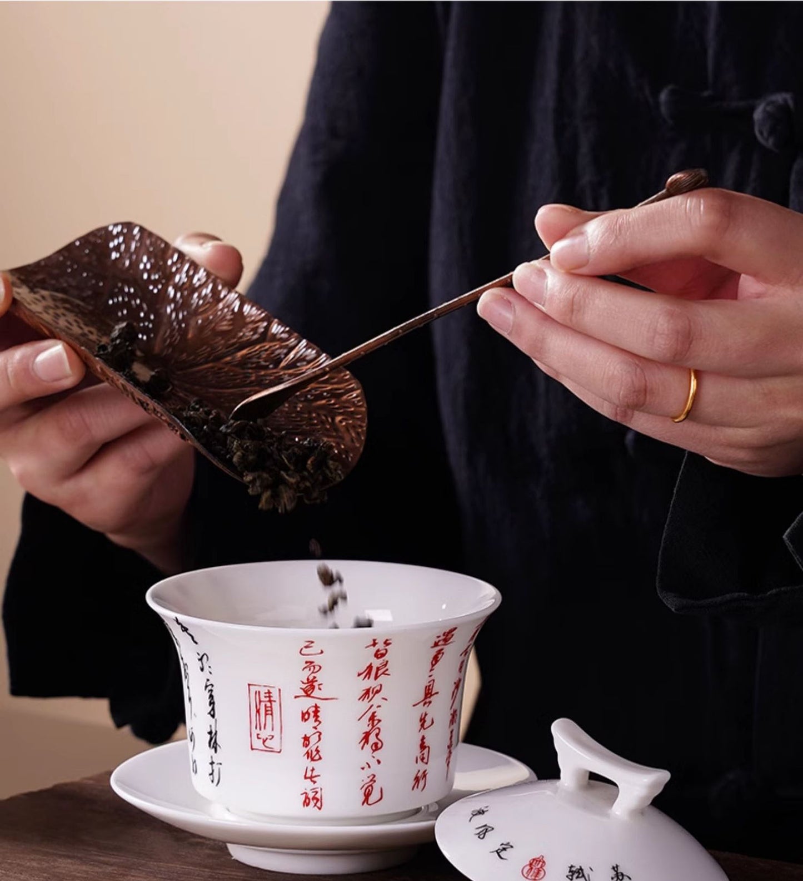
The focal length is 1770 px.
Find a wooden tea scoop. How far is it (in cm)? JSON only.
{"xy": [365, 348], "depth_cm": 56.9}
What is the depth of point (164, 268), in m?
0.693
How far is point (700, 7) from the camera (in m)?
0.709
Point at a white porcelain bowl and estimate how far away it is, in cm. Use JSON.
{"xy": [322, 684], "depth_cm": 51.1}
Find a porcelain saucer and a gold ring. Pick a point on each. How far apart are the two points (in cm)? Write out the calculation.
Porcelain saucer: at (287, 840), depth ≈ 50.6 cm
Gold ring: at (690, 396), depth ≈ 52.5 cm
Difference across the image ≈ 17.4 cm
Depth difference = 52.5 - 50.6 = 1.9 cm
Total distance = sqrt(difference across the image^2 + depth difference^2) = sqrt(17.4^2 + 1.9^2) = 17.5 cm
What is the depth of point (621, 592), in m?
0.750
